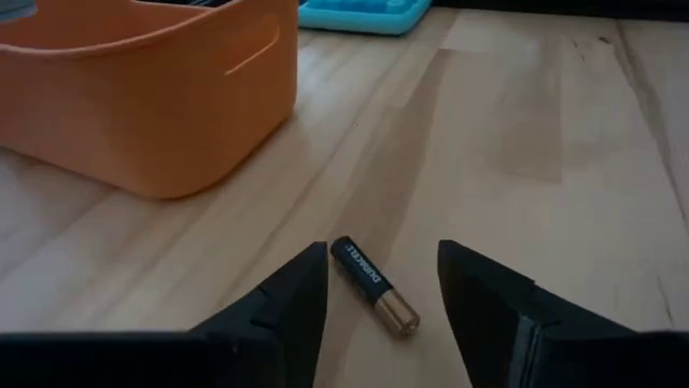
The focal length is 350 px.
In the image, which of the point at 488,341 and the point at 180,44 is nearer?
the point at 488,341

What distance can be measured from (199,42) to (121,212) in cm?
9.4

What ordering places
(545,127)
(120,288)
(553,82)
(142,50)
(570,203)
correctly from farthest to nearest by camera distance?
(553,82) → (545,127) → (570,203) → (120,288) → (142,50)

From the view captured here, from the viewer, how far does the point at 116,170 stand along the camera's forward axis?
6.16 inches

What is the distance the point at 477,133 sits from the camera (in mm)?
201

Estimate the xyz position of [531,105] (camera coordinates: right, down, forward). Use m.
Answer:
(0.117, -0.058, 0.220)

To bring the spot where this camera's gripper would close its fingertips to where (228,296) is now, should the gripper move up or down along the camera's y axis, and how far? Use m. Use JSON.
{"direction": "down", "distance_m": 0.019}

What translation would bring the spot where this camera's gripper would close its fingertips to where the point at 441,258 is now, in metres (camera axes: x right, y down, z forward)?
(0.018, -0.001, -0.008)

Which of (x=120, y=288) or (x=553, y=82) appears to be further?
(x=553, y=82)

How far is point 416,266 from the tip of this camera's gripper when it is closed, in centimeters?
3.4

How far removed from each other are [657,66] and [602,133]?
11.3 cm

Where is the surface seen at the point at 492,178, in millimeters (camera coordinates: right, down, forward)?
(72, -9, 172)

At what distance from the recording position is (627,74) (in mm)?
243

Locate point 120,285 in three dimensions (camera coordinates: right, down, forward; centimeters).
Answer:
(-9.0, 3.5, 13.8)

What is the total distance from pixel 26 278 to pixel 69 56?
0.320 ft

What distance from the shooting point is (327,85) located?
0.830 feet

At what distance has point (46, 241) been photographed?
15.7 centimetres

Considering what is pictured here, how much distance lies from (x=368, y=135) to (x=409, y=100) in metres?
0.05

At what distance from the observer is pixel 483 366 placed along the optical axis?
77 mm

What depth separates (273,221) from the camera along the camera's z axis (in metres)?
0.16

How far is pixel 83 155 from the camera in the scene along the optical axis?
0.16 m

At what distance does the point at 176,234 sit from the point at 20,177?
0.375ft

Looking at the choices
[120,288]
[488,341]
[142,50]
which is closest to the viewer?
[488,341]

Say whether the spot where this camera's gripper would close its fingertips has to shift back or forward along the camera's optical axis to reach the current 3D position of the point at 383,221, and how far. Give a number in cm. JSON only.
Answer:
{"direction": "forward", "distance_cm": 4.6}

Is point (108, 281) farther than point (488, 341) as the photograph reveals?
Yes

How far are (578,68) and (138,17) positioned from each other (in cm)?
33.1

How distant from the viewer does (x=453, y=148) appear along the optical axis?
0.19 meters
